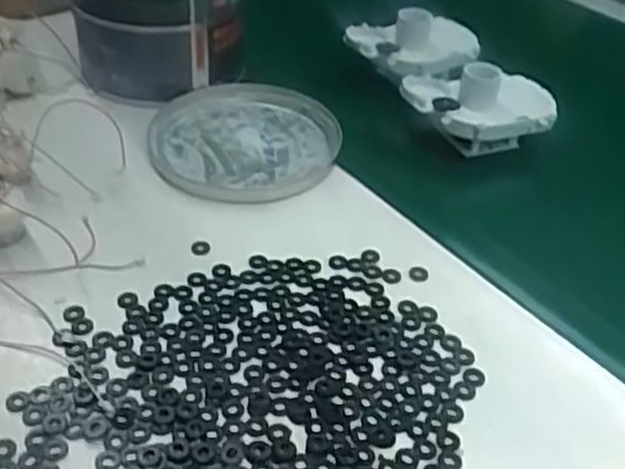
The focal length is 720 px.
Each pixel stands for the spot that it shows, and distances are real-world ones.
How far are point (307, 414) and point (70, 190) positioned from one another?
8.54 inches

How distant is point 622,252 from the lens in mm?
862

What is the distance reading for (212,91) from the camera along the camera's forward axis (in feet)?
1.78

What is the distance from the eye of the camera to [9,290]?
37.9 cm

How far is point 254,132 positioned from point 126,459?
271 mm

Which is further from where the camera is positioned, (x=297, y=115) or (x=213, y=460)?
(x=297, y=115)

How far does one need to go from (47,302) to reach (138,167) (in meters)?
0.13

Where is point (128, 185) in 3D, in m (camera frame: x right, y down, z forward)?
(-0.119, -0.032, 0.461)

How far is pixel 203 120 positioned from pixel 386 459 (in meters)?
0.30

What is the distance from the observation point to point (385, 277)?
40.6 cm

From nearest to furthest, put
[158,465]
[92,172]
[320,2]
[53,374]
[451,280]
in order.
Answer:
[158,465], [53,374], [451,280], [92,172], [320,2]

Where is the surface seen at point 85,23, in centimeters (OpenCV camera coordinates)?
(-16.3, -15.1, 51.1)

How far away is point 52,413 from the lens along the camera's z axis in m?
0.32

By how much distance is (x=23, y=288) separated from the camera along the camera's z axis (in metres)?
0.38

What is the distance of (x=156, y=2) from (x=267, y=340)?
0.871ft

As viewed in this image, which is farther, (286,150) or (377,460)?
(286,150)

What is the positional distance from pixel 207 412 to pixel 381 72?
14.87 inches

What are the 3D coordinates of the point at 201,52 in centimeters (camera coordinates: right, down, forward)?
(-8.1, -13.3, 52.5)

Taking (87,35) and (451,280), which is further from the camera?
(87,35)

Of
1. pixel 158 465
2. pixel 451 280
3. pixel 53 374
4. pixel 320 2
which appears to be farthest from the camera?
pixel 320 2

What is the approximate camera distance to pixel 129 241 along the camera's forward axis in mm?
417

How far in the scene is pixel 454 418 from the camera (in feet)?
1.12

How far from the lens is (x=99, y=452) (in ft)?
1.02
